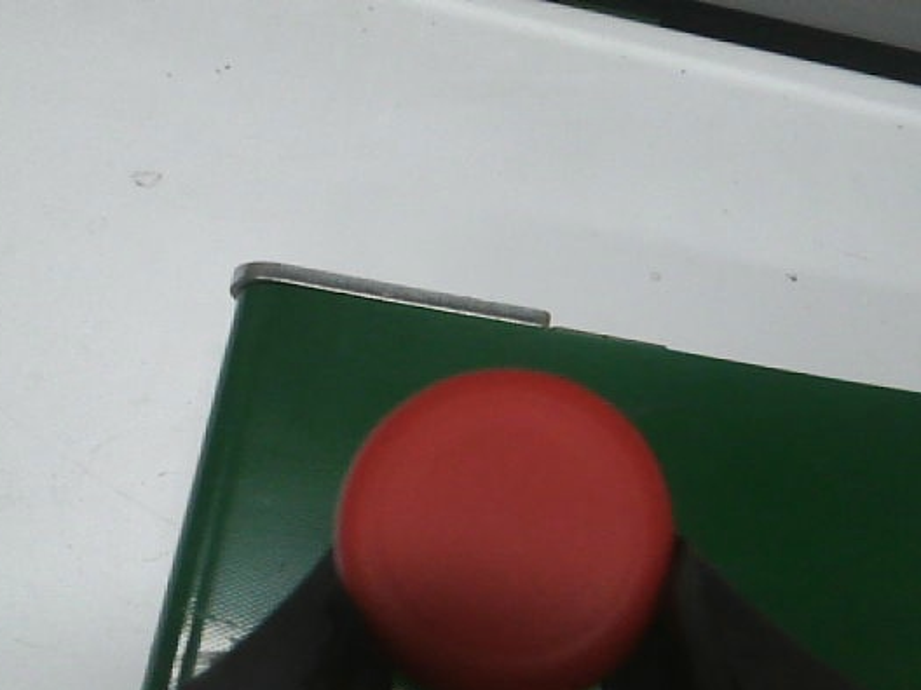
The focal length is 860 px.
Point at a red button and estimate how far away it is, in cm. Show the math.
Pixel: (506, 523)
Opposite edges: (374, 627), (645, 446)
Apparent size = sqrt((645 - 374)^2 + (627 - 446)^2) = 326 px
Physical size ≈ 3.9 cm
Depth = focal length * physical size / apparent size = 860 * 3.9 / 326 = 10.3 cm
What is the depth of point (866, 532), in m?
0.222
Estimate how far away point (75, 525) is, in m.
0.254
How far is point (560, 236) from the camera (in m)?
0.318
